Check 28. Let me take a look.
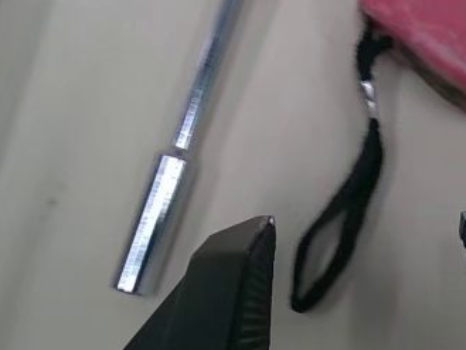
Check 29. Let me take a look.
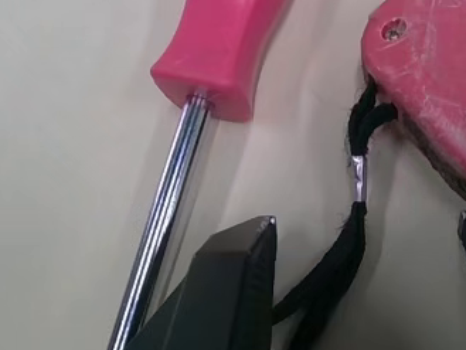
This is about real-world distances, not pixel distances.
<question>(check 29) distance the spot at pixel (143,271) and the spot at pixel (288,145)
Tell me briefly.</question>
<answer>The distance is about 4 cm.</answer>
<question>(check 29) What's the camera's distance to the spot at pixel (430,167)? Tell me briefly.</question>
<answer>It's 11 cm away.</answer>
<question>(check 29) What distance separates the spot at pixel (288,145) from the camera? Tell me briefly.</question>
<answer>The camera is 12 cm from the spot at pixel (288,145).</answer>
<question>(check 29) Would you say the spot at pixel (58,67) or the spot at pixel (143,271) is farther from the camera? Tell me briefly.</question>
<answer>The spot at pixel (58,67) is further away.</answer>
